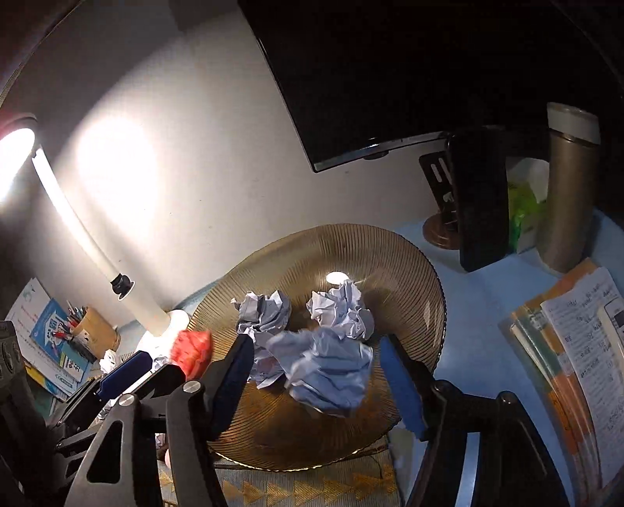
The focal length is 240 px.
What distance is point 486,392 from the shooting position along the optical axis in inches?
5.99

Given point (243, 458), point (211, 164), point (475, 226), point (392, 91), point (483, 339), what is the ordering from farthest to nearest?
point (211, 164) > point (475, 226) > point (483, 339) > point (392, 91) > point (243, 458)

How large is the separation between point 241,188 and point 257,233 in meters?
0.075

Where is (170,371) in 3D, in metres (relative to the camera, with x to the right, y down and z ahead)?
(-0.083, 0.054, 0.112)

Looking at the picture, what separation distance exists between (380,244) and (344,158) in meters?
0.100

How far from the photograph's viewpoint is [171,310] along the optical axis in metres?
0.429

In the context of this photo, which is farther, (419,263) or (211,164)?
(211,164)

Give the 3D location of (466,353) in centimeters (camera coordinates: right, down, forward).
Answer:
(14.5, 7.4, 18.8)

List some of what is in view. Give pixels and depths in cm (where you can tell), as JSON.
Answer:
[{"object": "blurred crumpled paper ball", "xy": [328, 371]}, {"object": "pen cup", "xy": [94, 328]}, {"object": "plate", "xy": [413, 265], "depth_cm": 20.8}, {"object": "red packet", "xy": [193, 351]}]

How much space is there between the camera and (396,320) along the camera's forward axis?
0.217 m

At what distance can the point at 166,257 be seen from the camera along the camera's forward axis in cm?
36.3

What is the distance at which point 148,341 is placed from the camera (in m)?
0.363

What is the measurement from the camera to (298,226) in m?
0.357

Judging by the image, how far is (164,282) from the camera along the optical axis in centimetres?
39.2

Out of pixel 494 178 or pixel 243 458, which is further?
pixel 494 178

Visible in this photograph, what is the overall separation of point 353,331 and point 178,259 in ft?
1.051

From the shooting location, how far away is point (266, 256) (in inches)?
12.43

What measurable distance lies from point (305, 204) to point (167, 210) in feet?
0.706
